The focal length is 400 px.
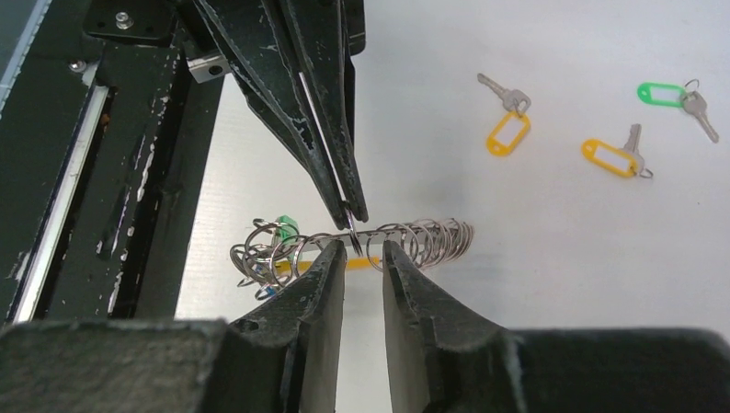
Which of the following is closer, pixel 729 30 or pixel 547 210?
pixel 547 210

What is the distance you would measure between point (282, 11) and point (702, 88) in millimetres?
434

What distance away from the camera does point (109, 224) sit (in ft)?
0.923

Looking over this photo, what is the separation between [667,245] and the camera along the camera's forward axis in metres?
0.314

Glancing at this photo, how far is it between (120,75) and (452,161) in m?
0.282

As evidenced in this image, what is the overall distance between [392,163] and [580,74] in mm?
207

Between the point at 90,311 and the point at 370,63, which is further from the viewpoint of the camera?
the point at 370,63

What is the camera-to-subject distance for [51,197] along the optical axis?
0.282m

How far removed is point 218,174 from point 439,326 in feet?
0.870

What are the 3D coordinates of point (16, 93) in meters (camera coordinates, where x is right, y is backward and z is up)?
(-0.273, -0.307, 0.088)

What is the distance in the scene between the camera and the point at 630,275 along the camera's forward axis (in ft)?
0.991

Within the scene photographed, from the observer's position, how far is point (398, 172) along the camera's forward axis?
31.6 cm

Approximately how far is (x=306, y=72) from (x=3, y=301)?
27.2 centimetres

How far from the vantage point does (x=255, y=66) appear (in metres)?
0.126

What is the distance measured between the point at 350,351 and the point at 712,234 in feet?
1.015

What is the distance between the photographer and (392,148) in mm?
323

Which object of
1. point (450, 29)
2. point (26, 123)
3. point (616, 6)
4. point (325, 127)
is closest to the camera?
point (325, 127)

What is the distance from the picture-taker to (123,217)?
284mm

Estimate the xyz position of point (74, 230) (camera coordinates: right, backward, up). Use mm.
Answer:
(-205, -278, -17)

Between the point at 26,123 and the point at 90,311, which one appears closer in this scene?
the point at 90,311

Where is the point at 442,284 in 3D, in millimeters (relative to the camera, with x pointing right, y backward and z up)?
(56, -288, -57)

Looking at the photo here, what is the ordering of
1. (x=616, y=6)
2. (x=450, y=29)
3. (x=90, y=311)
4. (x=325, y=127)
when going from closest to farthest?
(x=325, y=127) < (x=90, y=311) < (x=450, y=29) < (x=616, y=6)

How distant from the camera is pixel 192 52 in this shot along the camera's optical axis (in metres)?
0.173
